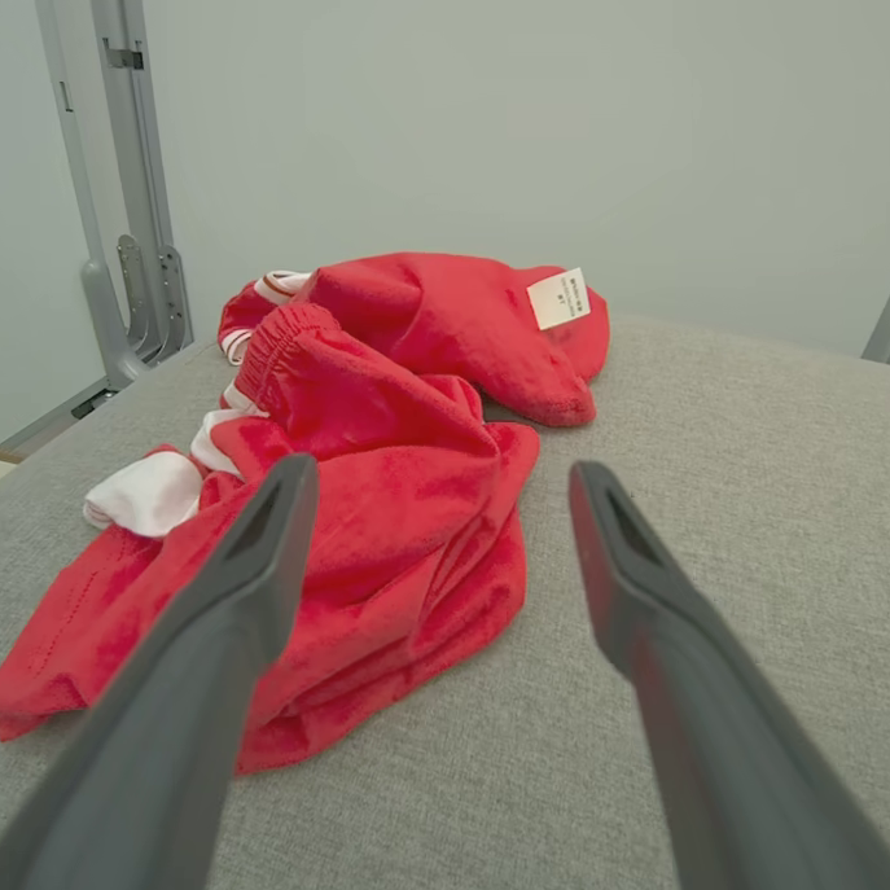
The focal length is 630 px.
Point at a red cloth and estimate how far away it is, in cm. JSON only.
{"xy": [438, 308], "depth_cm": 28.6}
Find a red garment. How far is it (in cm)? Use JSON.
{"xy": [415, 584], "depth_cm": 19.2}
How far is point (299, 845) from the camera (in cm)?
17.8
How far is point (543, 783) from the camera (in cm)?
19.2
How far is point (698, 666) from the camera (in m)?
0.066
